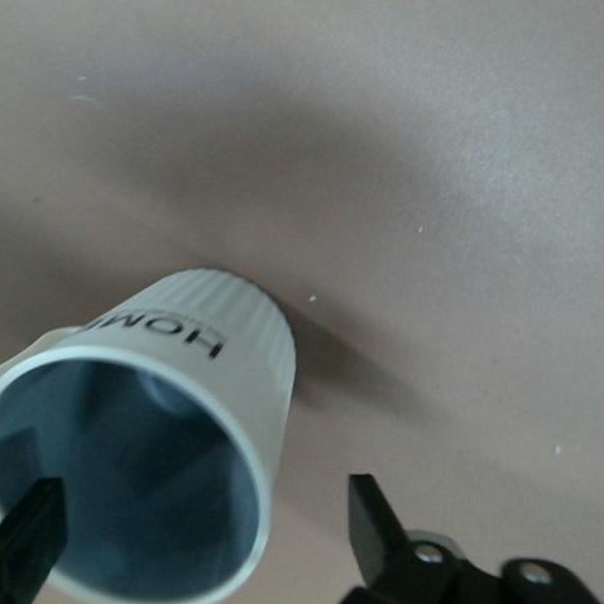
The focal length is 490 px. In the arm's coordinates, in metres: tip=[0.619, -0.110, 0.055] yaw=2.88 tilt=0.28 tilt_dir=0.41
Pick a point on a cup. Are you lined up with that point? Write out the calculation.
Cup: pixel (152, 404)
Where the gripper would land: (228, 437)
Offset right in the image ≈ -0.037 m
Offset up in the image ≈ 0.003 m
Image right, in the arm's axes = (cos(yaw), sin(yaw)) = (cos(2.88), sin(2.88)) = (-0.966, 0.259)
Image up, in the arm's axes = (-sin(yaw), cos(yaw)) = (-0.259, -0.966)
Move = offset right × image right + offset up × image up = -0.037 × (-0.966, 0.259) + 0.003 × (-0.259, -0.966) = (0.035, -0.012) m
Goal = tip + move = (0.619, -0.110) + (0.035, -0.012) = (0.654, -0.122) m
Distance to move = √(0.035² + (-0.012)²) = 0.037 m
Lined up (within 0.02 m)? 0.037 ≥ 0.02, so no
